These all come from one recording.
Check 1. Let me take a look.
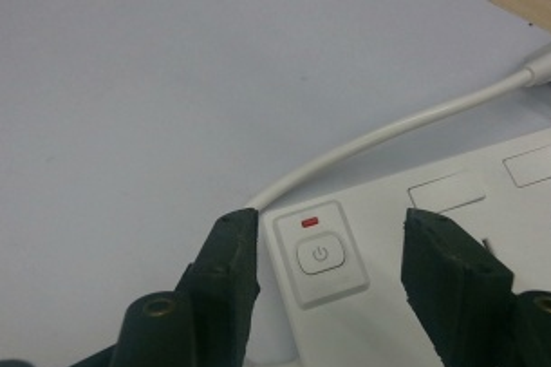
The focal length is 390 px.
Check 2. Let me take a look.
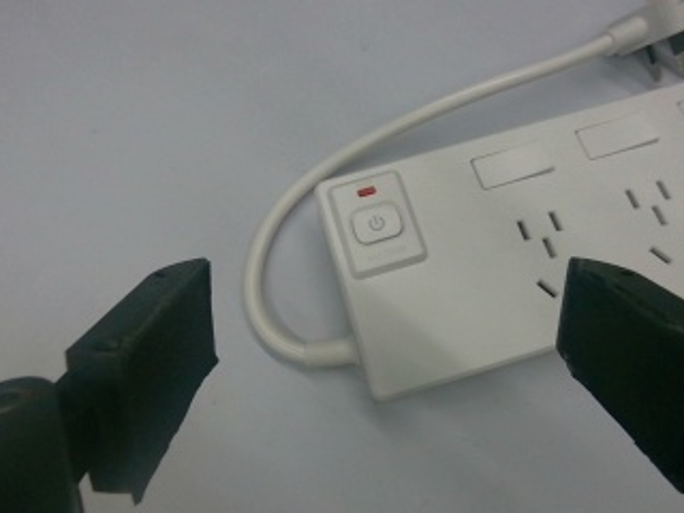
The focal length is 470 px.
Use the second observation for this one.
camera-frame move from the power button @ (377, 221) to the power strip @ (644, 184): 102 mm right, 14 mm up and 0 mm back
